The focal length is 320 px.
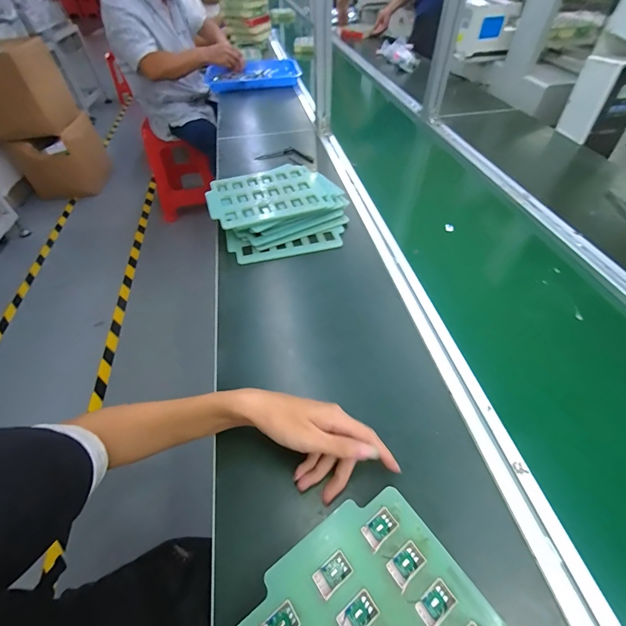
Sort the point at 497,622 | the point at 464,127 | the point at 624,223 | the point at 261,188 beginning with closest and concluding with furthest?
the point at 497,622 → the point at 261,188 → the point at 624,223 → the point at 464,127

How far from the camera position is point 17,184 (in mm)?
1939

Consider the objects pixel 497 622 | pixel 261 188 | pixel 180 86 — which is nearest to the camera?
pixel 497 622

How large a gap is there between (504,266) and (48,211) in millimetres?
2510

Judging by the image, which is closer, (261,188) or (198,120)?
(261,188)

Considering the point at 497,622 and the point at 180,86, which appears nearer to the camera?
the point at 497,622

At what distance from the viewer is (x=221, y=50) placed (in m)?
1.188

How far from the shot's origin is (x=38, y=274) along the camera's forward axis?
1.689 meters

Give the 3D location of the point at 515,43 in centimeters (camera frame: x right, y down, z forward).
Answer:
(71.8, -95.9, 112.4)

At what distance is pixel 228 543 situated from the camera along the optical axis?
315mm

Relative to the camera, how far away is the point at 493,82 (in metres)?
1.228

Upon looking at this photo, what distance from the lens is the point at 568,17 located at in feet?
3.451

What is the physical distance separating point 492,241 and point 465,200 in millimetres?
194

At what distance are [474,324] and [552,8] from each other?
1.048 m

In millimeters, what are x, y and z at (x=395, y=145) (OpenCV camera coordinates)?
(547, -1106, 2090)

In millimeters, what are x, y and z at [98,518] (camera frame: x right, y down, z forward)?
(-624, 600, 922)

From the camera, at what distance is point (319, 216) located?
615mm

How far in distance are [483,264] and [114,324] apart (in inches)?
61.51

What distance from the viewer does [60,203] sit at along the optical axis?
6.703 feet

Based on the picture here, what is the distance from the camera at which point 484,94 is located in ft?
3.846

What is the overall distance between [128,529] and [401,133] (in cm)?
237.9

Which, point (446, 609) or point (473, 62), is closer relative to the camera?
point (446, 609)

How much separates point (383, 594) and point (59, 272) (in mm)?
2158
